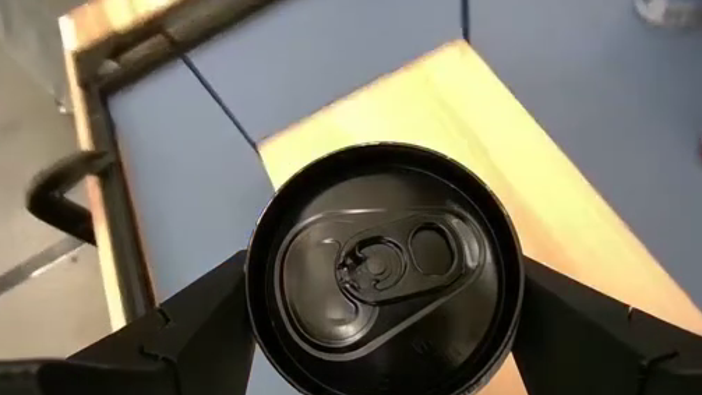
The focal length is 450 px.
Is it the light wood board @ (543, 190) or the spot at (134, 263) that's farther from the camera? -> spot at (134, 263)
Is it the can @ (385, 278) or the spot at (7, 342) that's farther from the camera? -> spot at (7, 342)
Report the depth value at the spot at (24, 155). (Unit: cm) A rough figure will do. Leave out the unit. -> 169
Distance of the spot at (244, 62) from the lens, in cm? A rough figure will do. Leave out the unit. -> 49
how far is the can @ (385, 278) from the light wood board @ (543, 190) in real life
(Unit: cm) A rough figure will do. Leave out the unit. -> 25
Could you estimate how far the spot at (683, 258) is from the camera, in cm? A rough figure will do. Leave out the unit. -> 31
